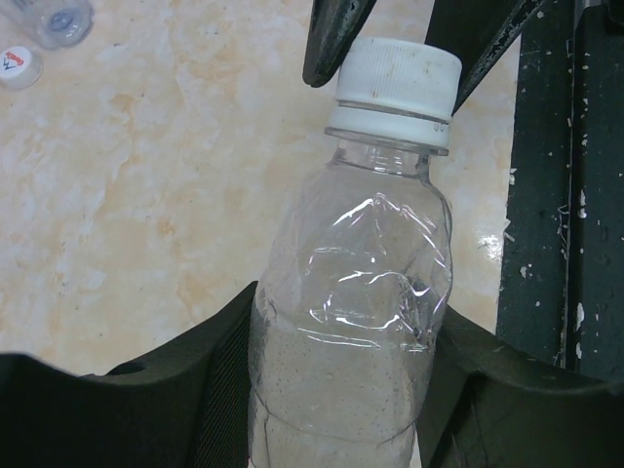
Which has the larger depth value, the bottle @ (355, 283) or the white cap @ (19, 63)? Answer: The white cap.
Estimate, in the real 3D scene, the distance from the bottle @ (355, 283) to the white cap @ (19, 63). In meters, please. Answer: Approx. 0.369 metres.
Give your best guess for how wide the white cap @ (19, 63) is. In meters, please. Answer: Approx. 0.033 metres.
